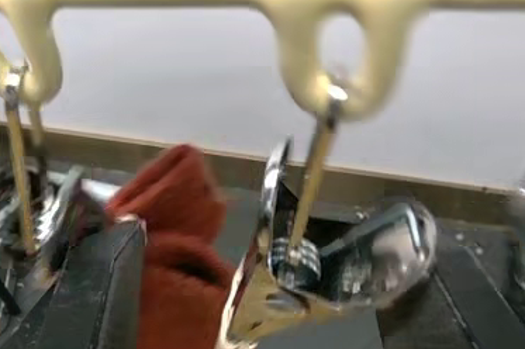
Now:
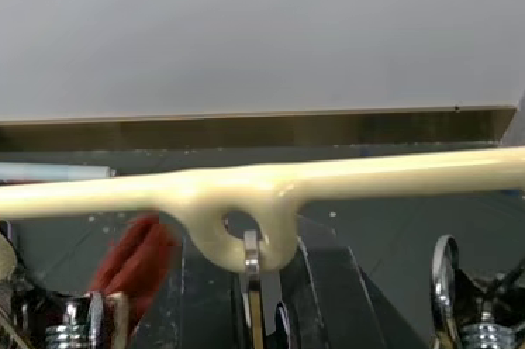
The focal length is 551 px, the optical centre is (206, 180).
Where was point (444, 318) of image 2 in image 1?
on the gripper
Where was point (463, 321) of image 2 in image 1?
on the gripper
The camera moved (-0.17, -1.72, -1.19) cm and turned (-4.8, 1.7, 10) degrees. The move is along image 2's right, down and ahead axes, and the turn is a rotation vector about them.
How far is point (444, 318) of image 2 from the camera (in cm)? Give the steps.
In image 1: it moves with the camera, so can't triangulate
Depth ≈ 9.2 cm
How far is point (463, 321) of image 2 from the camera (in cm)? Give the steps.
In image 1: it moves with the camera, so can't triangulate
Depth ≈ 9.2 cm
